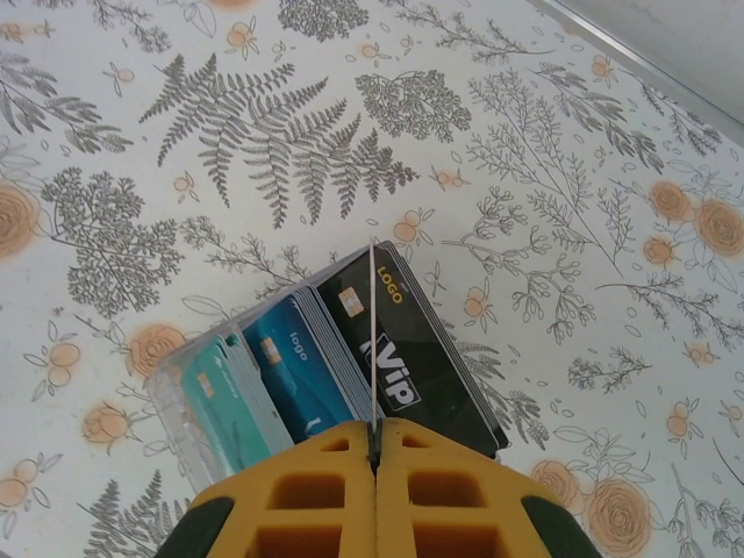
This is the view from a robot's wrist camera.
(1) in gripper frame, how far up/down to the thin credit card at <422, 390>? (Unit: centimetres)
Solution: The gripper should go 4.4 centimetres down.
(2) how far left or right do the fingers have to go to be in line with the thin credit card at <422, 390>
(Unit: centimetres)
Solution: From here, 1.8 centimetres right.
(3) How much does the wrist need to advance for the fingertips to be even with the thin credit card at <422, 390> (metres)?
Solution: It's 0.069 metres.
